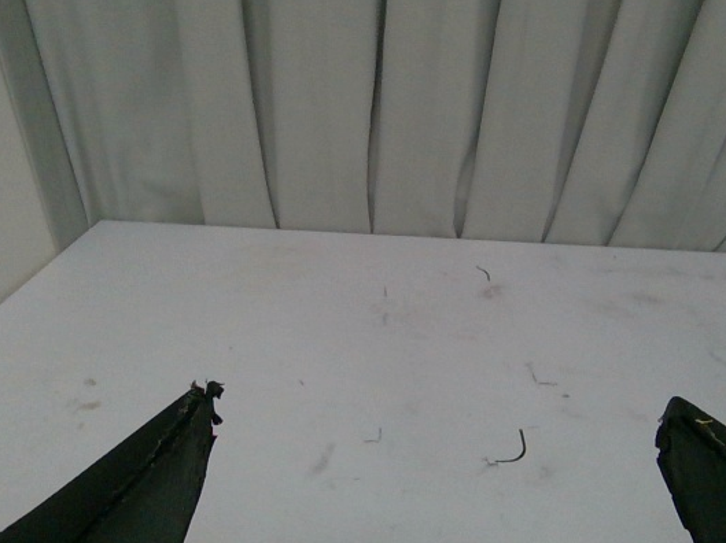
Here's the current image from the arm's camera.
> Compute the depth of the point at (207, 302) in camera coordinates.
58.3 cm.
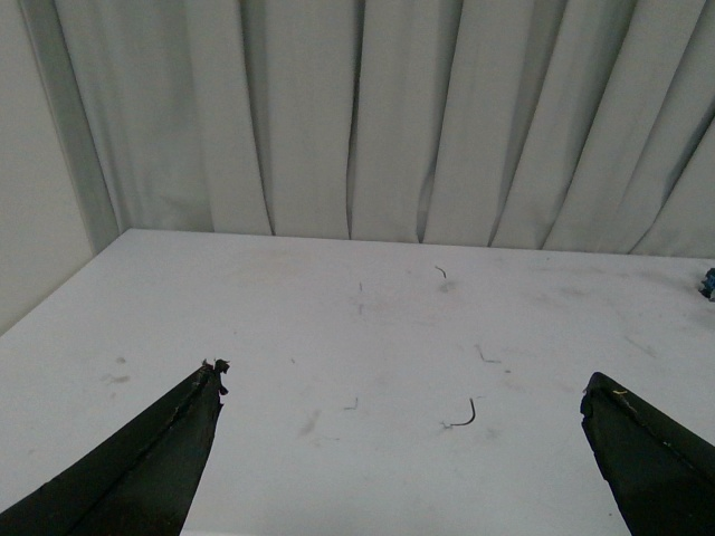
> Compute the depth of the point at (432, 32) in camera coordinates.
52.5 cm.
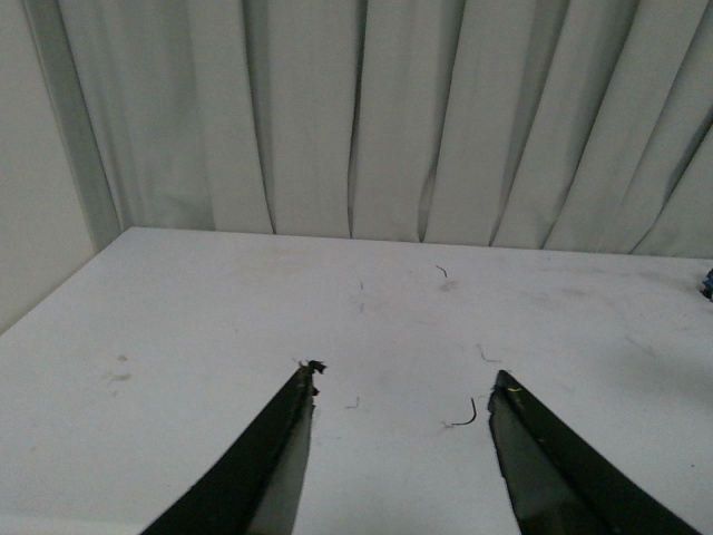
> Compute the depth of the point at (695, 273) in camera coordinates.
66.7 cm.
